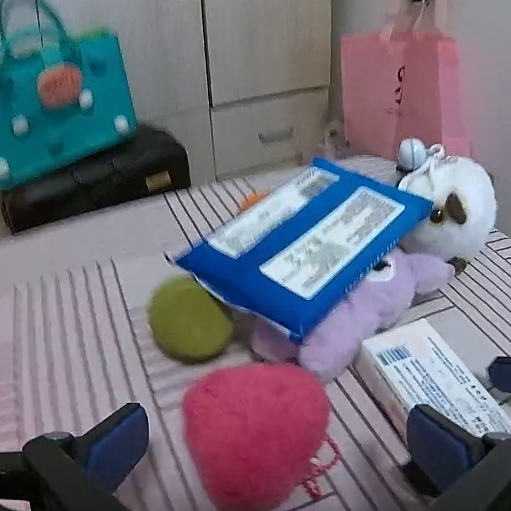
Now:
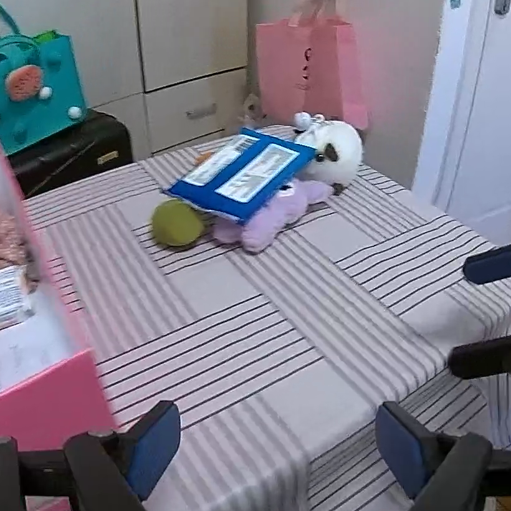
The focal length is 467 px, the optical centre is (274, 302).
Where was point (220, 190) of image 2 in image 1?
[267, 268]
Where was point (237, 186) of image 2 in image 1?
[297, 261]
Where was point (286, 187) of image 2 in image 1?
[383, 265]
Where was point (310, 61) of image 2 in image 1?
[403, 82]
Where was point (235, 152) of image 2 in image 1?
[300, 199]
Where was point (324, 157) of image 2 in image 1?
[444, 217]
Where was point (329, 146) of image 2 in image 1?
[452, 198]
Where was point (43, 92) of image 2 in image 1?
[83, 99]
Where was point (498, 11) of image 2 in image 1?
out of view
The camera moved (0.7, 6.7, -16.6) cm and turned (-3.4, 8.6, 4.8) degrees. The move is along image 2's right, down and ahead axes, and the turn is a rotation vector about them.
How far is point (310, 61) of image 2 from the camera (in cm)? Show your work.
Same point in image 1: (403, 82)
Lens distortion: too large to triangulate
Estimated depth ~ 98.4 cm
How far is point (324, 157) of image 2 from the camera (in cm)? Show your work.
Same point in image 1: (444, 217)
Lens distortion: too large to triangulate
Estimated depth ~ 43.4 cm
